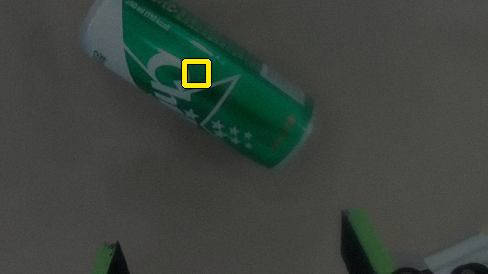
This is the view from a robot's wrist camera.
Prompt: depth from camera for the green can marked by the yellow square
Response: 0.204m

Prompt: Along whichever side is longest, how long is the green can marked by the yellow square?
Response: 0.138m

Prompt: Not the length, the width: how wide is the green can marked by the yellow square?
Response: 0.051m

